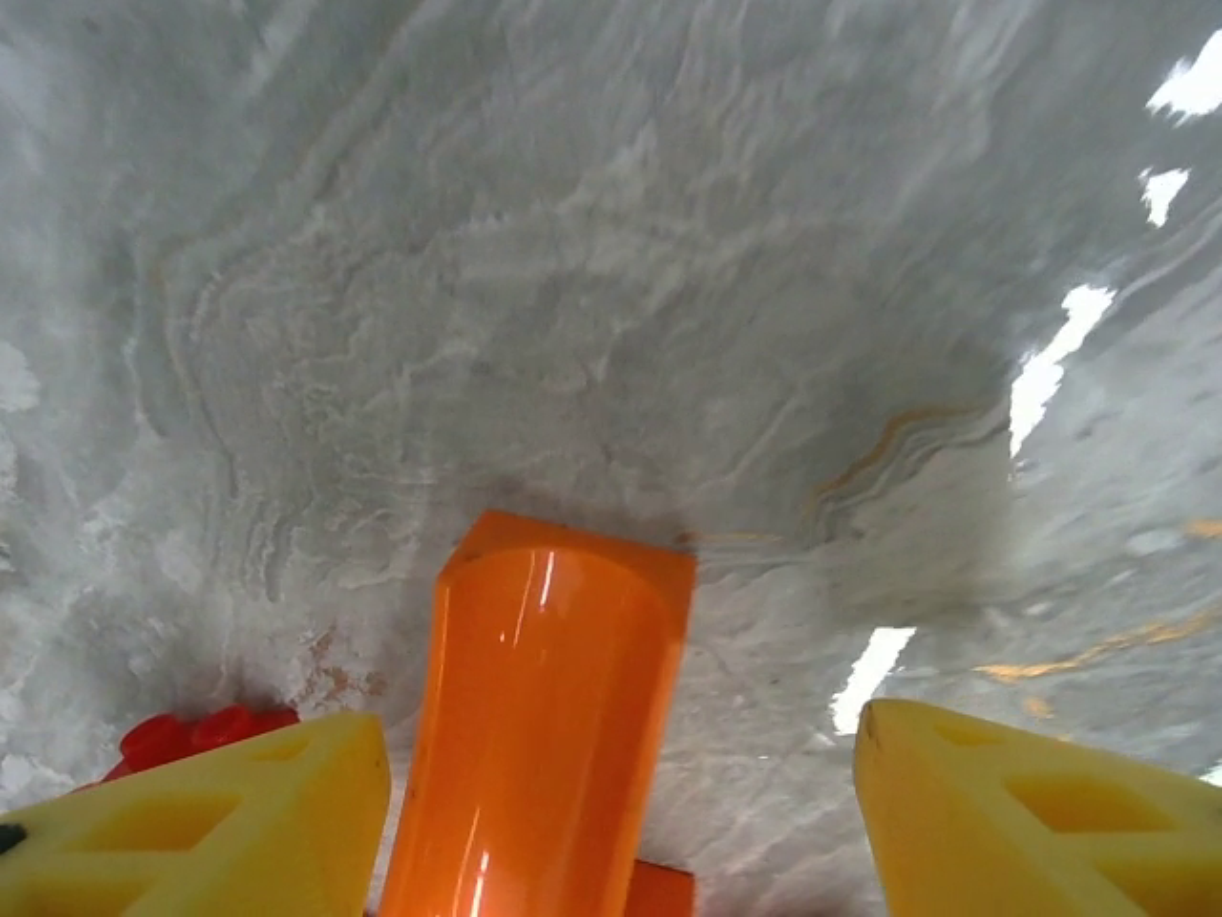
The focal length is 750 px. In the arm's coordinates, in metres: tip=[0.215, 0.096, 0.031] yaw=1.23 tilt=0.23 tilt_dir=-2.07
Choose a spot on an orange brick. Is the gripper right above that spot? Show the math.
Orange brick: pixel (545, 707)
Spot straight below the gripper: (623, 738)
Error right in the picture ≈ -0.010 m
Error up in the picture ≈ 0.004 m
Picture right, in the arm's axes = (cos(yaw), sin(yaw)) = (cos(1.23), sin(1.23)) = (0.334, 0.942)
Picture up, in the arm's axes = (-sin(yaw), cos(yaw)) = (-0.942, 0.334)
Move = error right * picture right + error up * picture up = -0.010 * (0.334, 0.942) + 0.004 * (-0.942, 0.334) = (-0.007, -0.008) m
Target = tip + move = (0.215, 0.096) + (-0.007, -0.008) = (0.208, 0.088) m
Length of the move = sqrt((-0.007)^2 + (-0.008)^2) = 0.011 m
Lined up (within 0.02 m)? 0.011 < 0.02, so yes
